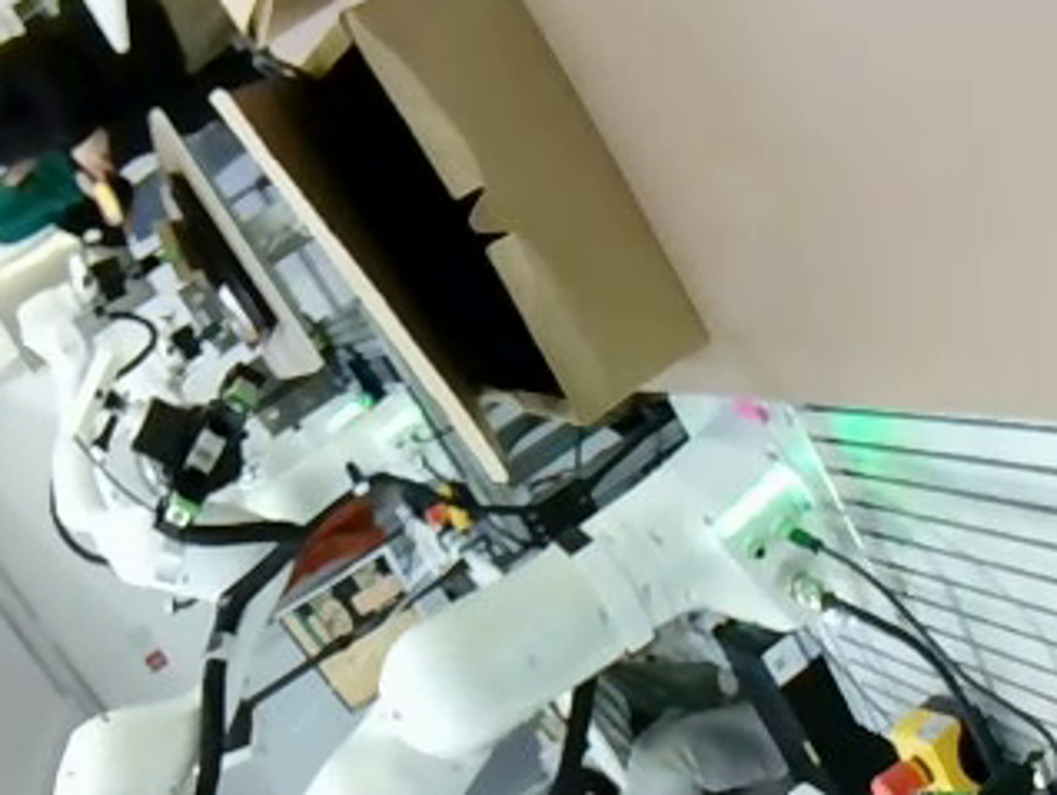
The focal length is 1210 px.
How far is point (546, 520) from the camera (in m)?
2.645
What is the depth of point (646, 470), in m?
2.747
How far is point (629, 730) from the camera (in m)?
3.079
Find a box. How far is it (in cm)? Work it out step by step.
Position in the image: (443, 158)
Opposite edges: (346, 17), (601, 414)
Size in the image = sqrt((601 - 346)^2 + (414 - 17)^2) = 472 px
True size ≈ 23.8 cm
Distance = focal length * true size / size in the image = 1210 * 23.8 / 472 = 61.0 cm
